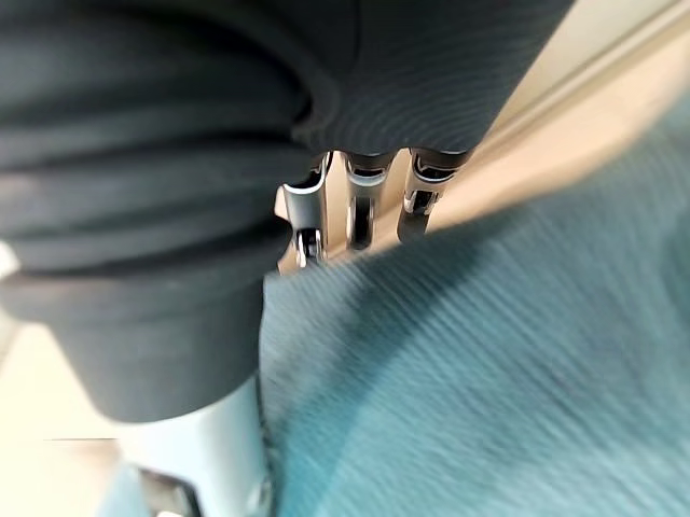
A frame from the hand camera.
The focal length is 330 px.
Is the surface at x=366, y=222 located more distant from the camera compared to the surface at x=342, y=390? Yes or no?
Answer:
yes
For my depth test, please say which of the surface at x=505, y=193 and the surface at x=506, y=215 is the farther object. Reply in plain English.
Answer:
It's the surface at x=505, y=193.
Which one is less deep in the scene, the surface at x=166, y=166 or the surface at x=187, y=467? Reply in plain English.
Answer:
The surface at x=166, y=166 is in front.
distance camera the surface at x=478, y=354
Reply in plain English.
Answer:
Roughly 8.3 cm from the viewpoint.
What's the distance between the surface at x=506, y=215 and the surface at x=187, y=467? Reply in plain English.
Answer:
roughly 11.2 cm
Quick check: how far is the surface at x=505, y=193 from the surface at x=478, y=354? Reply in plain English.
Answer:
Around 11.0 cm, point to point.
